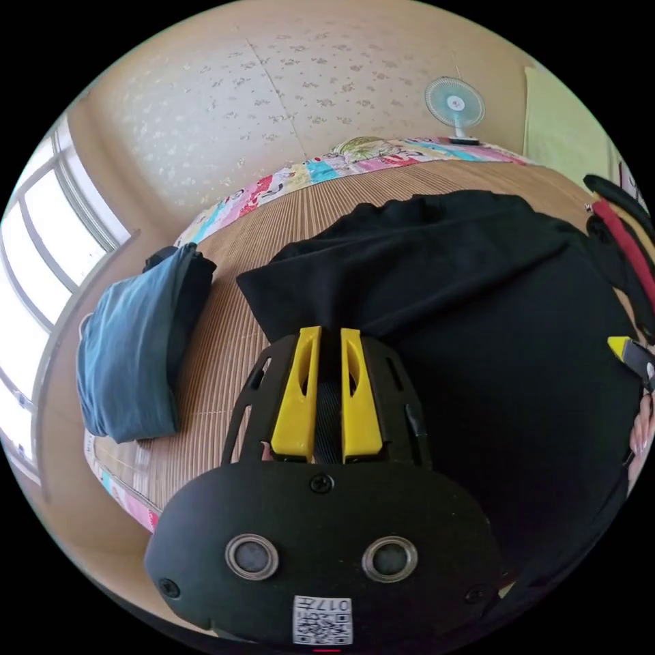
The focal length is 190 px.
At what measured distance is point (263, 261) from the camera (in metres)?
0.357

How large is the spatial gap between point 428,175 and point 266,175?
132.5 centimetres

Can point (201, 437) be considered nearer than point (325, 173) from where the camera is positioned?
Yes

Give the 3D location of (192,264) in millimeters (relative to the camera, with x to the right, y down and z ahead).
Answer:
(-285, -144, 319)

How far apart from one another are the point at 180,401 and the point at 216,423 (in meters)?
0.098

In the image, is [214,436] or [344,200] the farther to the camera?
[344,200]

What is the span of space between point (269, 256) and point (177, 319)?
21.3 centimetres

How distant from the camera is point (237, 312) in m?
0.289

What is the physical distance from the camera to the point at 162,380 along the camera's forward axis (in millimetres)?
197

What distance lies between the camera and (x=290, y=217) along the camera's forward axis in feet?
1.517

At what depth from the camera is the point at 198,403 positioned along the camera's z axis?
21.2 centimetres

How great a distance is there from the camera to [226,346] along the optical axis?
0.831ft

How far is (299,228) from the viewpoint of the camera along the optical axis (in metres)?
0.398

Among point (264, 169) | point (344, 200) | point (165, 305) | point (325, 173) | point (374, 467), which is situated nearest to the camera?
point (374, 467)

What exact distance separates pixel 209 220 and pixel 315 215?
1021 millimetres

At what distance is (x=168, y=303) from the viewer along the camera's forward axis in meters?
0.249

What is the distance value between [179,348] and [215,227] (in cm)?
80.4

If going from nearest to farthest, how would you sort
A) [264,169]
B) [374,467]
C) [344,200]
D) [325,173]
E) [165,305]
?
[374,467]
[165,305]
[344,200]
[325,173]
[264,169]

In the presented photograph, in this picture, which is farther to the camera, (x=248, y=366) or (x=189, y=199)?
(x=189, y=199)

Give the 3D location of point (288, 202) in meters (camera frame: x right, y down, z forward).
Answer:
(-0.144, -0.447, 0.556)

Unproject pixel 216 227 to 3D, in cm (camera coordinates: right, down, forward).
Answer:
(-55.5, -52.1, 75.4)

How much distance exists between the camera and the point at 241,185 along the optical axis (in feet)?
3.897

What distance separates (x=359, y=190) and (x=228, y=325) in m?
0.499
